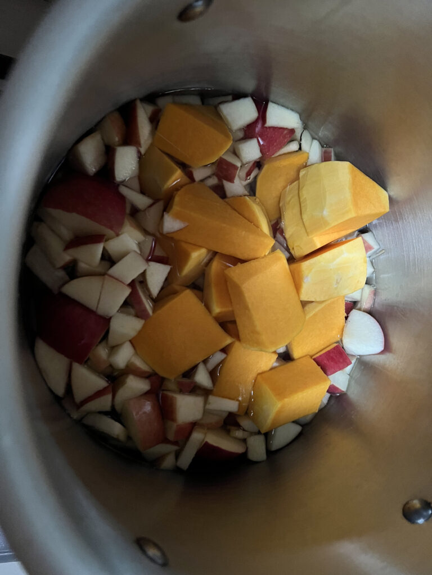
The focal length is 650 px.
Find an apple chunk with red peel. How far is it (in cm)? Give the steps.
Pixel: (86, 205)
Endpoints: (45, 193), (124, 217)
Apparent size = sqrt((124 - 45)^2 + (217 - 193)^2) = 83 px
Actual size: about 5.0 cm
Distance from the camera = focal length * actual size / apparent size = 650 * 5.0 / 83 = 39.2 cm
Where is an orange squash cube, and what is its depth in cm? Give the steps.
Pixel: (265, 302)
Endpoints: (257, 259), (274, 350)
Apparent size = sqrt((274 - 257)^2 + (350 - 259)^2) = 93 px
Actual size: about 6.2 cm
Distance from the camera = focal length * actual size / apparent size = 650 * 6.2 / 93 = 43.3 cm
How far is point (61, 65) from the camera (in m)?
0.300
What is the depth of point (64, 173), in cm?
40.3
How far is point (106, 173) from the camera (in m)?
0.425
